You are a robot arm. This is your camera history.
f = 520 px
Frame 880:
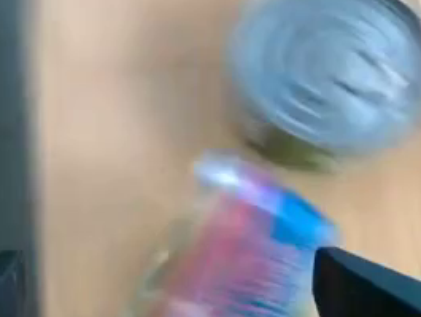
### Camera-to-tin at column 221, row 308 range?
147mm

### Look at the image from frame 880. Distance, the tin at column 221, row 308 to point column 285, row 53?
121mm

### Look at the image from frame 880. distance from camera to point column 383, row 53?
232mm

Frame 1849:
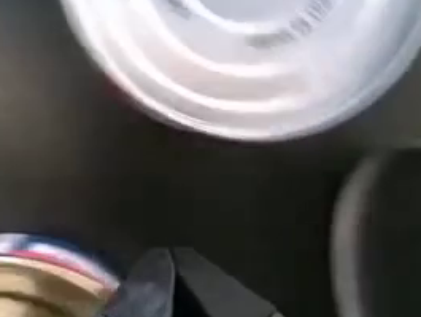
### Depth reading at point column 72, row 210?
142mm

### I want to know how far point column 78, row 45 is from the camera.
141mm

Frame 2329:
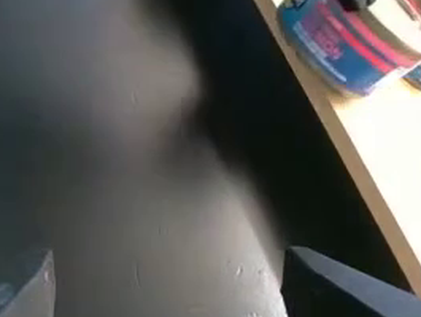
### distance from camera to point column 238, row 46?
379mm

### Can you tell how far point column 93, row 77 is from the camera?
281mm

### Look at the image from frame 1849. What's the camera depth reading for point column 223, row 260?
152mm

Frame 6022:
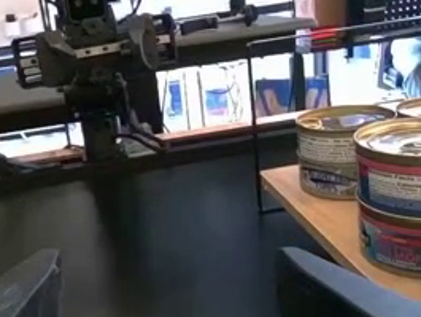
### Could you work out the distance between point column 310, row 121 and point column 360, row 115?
43mm

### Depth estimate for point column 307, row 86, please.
3299mm

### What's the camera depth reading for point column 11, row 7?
2954mm

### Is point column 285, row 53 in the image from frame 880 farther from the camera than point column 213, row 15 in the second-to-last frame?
no

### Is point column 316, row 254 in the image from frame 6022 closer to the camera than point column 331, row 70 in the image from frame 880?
no

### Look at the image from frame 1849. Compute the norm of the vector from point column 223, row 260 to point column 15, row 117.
72mm

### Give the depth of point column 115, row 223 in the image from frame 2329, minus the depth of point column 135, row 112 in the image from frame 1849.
99mm

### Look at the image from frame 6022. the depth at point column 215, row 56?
1201mm

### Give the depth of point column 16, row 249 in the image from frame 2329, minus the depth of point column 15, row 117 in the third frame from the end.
70mm

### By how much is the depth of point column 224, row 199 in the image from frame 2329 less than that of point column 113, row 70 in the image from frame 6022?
314mm

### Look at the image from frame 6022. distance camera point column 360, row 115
496mm

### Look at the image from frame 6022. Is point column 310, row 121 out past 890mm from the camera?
no

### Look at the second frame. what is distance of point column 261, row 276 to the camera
156mm

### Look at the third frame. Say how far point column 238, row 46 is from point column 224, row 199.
132mm

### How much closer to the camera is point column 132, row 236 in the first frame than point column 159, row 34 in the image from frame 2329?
114mm

